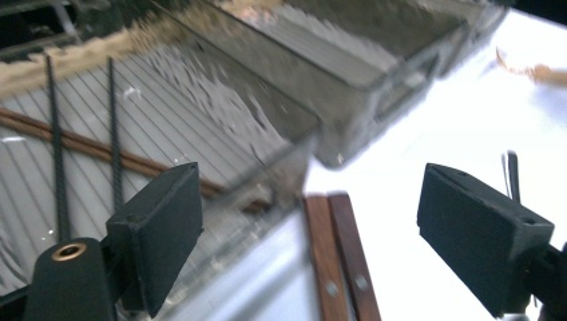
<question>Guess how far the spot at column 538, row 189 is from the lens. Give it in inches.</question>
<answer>approx. 9.1 inches</answer>
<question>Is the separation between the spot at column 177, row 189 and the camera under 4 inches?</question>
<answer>yes</answer>
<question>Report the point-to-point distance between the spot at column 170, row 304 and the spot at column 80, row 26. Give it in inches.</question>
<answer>approx. 10.4 inches</answer>
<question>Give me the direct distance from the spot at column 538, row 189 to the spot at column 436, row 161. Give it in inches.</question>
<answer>approx. 3.2 inches</answer>
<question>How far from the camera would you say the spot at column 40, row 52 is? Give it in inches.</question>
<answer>approx. 10.1 inches</answer>
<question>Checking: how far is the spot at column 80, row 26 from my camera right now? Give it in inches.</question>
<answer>approx. 10.4 inches</answer>
